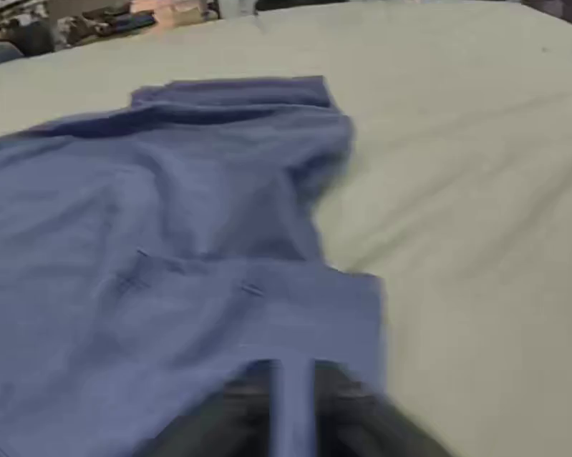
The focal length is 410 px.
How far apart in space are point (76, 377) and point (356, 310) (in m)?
0.161

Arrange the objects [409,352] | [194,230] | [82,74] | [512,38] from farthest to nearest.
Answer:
1. [82,74]
2. [512,38]
3. [194,230]
4. [409,352]

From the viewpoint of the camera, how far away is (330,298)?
22.6cm

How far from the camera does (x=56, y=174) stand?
0.372 m

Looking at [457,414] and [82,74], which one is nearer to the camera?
[457,414]

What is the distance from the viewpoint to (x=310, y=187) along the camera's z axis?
30.6 cm

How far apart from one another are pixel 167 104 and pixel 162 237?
181mm

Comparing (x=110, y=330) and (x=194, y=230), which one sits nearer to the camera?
(x=110, y=330)

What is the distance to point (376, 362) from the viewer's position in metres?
0.191

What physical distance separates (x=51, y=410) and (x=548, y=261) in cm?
31.0

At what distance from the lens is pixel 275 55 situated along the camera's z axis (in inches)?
23.82

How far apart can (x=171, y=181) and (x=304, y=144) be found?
4.63 inches

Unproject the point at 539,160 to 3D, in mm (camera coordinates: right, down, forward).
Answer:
(227, -56, 315)

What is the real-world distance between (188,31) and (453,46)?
2.038 feet

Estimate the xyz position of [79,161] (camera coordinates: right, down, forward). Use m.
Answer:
(-0.216, -0.066, 0.386)

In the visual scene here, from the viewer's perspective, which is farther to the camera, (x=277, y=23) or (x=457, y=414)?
(x=277, y=23)

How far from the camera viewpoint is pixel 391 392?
18.8cm

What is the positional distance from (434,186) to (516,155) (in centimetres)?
9.9

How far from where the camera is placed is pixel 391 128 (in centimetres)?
38.0

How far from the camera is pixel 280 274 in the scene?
24.2cm

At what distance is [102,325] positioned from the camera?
0.229 metres

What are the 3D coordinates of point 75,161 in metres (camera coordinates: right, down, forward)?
(-0.220, -0.065, 0.384)

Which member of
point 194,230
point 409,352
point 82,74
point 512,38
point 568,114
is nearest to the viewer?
point 409,352
